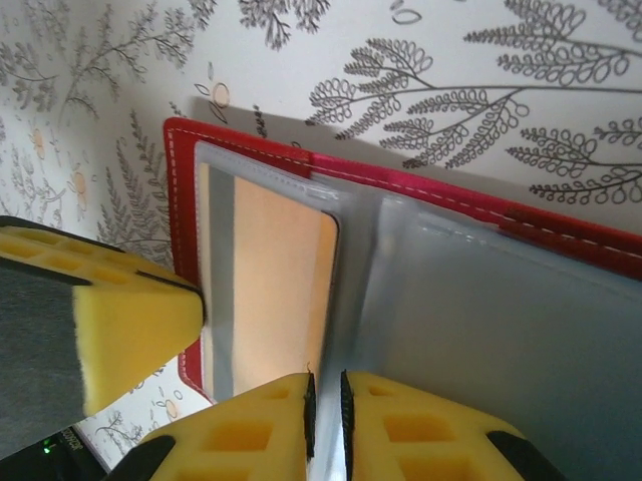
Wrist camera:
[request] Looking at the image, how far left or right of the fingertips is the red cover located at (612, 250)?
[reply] 4.4 cm right, more or less.
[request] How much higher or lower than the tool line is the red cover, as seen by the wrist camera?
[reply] Target offset 4.4 cm up.
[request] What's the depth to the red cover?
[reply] Roughly 6.1 cm from the viewpoint.
